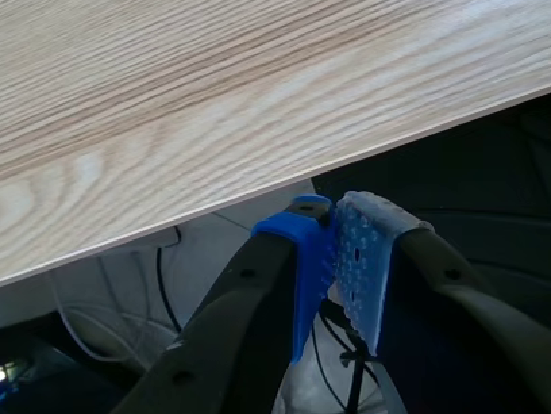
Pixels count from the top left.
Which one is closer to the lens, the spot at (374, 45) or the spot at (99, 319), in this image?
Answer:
the spot at (374, 45)
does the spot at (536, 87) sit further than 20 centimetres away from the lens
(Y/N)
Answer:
N
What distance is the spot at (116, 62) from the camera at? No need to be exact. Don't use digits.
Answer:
twenty centimetres
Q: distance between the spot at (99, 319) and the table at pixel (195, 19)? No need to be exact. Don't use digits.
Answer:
seventy-nine centimetres
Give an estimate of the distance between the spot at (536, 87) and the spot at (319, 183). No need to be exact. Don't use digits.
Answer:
twenty-four centimetres
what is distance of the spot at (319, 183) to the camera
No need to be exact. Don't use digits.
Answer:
thirty-nine centimetres
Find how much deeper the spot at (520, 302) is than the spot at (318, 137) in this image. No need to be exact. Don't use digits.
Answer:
nineteen centimetres
